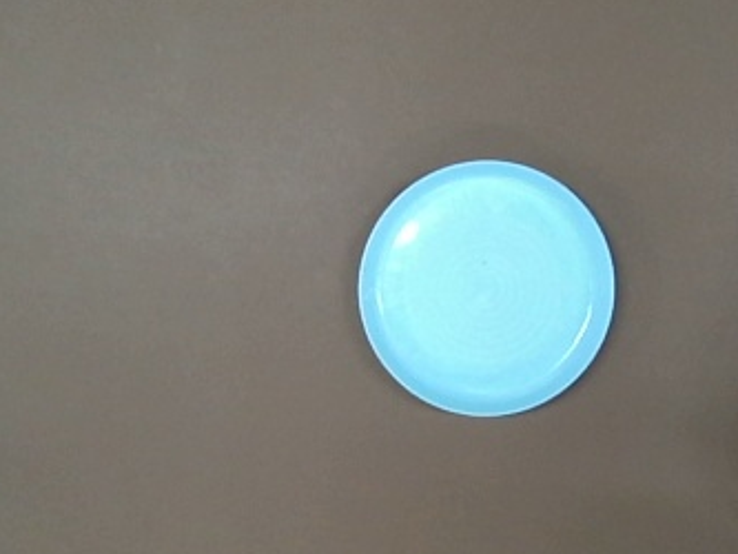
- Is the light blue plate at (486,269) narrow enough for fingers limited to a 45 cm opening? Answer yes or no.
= Yes.
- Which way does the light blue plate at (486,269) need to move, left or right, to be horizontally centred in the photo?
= left
